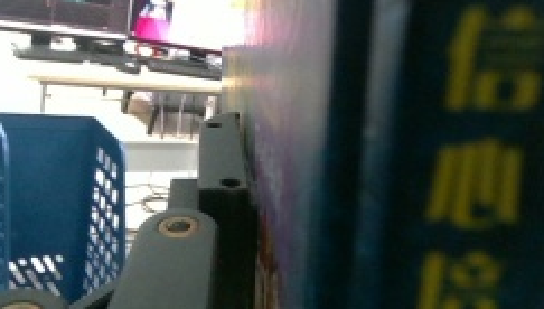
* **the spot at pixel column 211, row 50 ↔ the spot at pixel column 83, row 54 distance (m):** 0.53
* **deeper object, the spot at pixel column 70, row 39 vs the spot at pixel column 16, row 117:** spot at pixel column 70, row 39
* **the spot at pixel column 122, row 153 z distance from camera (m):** 0.35
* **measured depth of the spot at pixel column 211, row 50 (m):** 1.97
